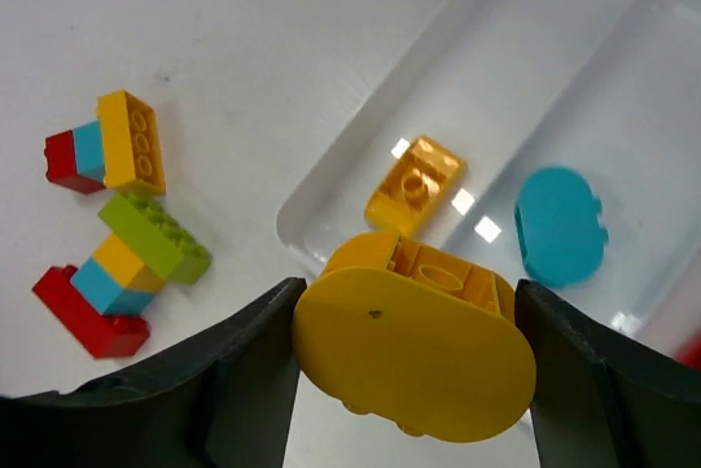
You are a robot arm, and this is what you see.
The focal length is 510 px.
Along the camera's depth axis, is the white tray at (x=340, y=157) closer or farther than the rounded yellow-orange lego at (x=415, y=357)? farther
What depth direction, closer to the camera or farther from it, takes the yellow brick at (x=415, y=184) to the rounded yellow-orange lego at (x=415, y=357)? closer
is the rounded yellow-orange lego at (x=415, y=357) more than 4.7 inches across No.
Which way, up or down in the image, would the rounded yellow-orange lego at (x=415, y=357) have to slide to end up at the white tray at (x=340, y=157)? up
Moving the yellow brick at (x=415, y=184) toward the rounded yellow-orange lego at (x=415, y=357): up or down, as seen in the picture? down
